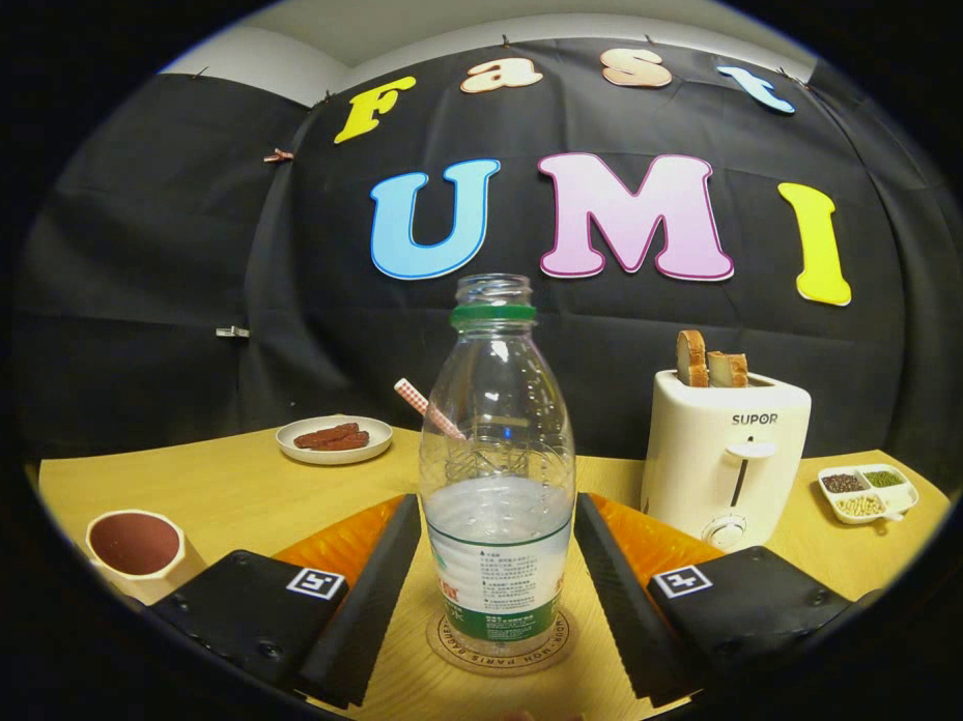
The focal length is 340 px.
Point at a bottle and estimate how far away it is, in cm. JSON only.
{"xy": [499, 472], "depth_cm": 10.9}
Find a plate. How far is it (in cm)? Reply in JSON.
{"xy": [338, 458], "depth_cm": 42.8}
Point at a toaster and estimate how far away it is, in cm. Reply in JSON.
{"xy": [727, 456], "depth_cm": 19.3}
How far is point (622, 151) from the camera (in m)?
0.535
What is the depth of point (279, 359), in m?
0.883
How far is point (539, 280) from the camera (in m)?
0.607
